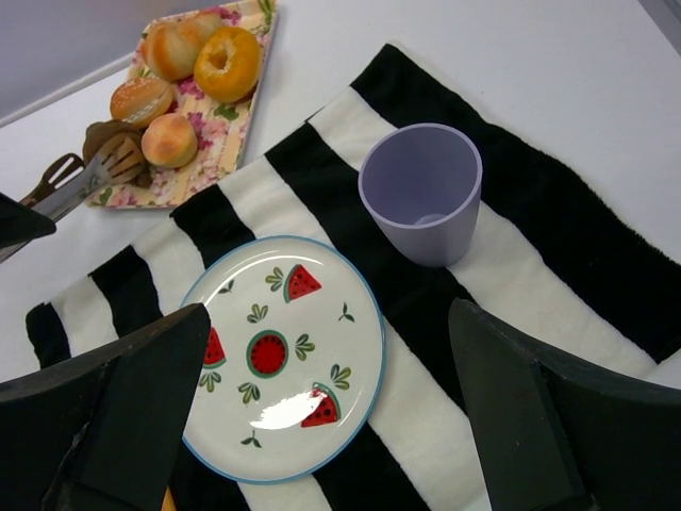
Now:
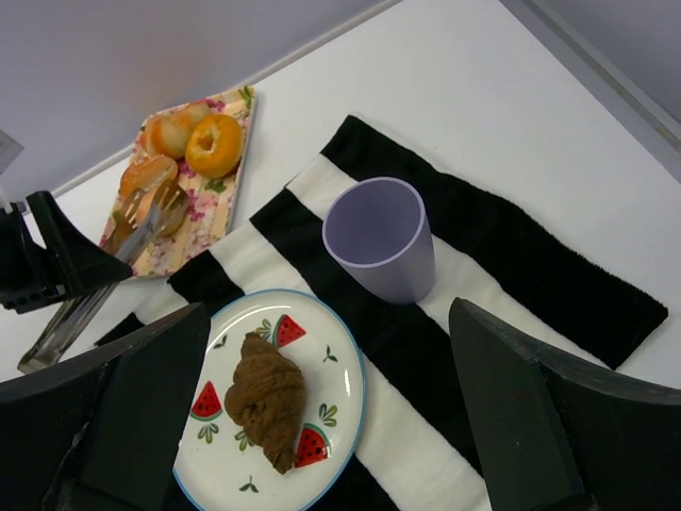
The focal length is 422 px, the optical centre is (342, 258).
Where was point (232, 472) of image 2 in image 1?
[234, 423]
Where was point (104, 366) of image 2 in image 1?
on the gripper
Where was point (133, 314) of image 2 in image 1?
[131, 247]
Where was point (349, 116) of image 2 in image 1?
[387, 45]
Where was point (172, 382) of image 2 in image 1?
on the gripper
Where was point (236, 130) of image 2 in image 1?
[254, 48]
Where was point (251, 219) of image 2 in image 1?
[266, 155]
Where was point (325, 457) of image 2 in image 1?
[334, 420]
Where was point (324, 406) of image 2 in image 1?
[336, 367]
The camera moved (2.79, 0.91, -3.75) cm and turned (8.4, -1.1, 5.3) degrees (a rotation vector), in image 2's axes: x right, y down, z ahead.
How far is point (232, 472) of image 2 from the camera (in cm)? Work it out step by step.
Match in image 1: (234, 423)
Lens distortion: small
Without the rotation = (234, 423) rotated by (-8.4, 1.1, -5.3) degrees = (255, 508)
Disparity in y = 508 - 472 = 36 px
Pixels from centre = 508 - 258 = 250 px
Depth = (focal length * move down - pixels from centre * move ahead) / disparity = (422 * 0.91 - 250 * (-3.75)) / 36 = (384.02 - (-937.5)) / 36 = 1321.52 / 36 = 36.7 cm
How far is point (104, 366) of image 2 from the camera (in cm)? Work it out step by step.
Match in image 1: it moves with the camera, so can't triangulate
Depth: about 8.9 cm
